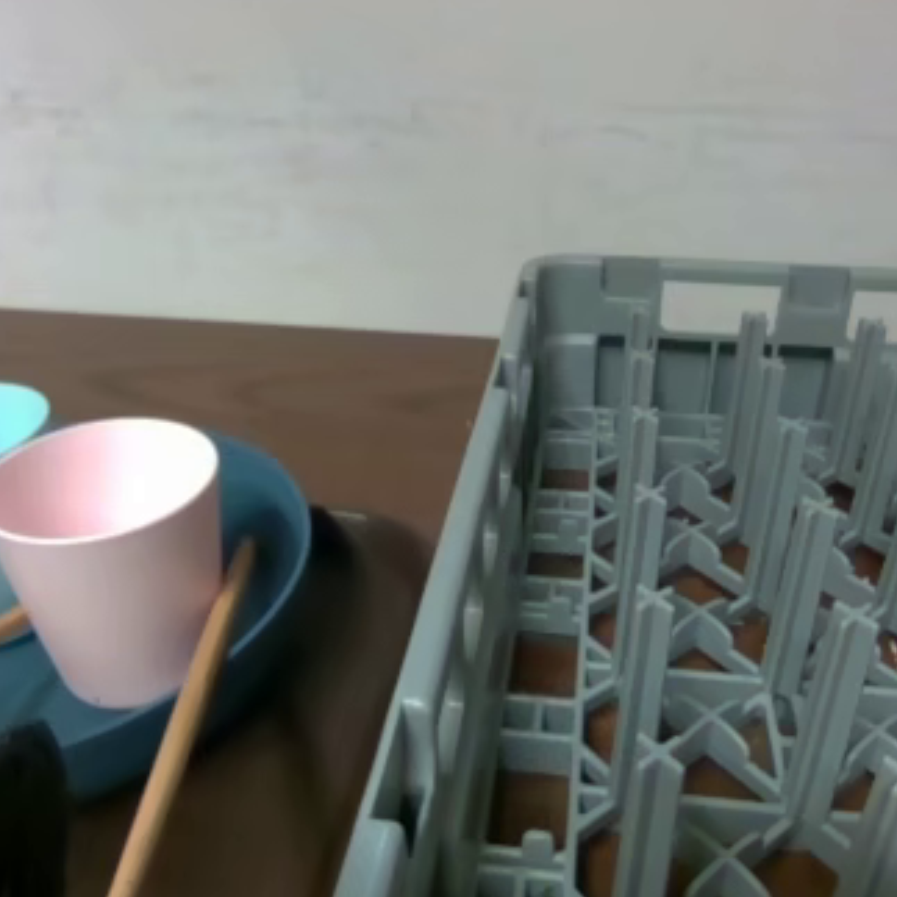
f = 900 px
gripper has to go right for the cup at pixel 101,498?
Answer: no
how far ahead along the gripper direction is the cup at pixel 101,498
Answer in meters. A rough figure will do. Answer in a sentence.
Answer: The along-axis distance from the fingertips to the cup at pixel 101,498 works out to 0.22 meters.
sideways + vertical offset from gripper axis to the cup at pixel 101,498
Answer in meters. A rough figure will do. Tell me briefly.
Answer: Move the gripper 0.14 meters left and 0.08 meters down.
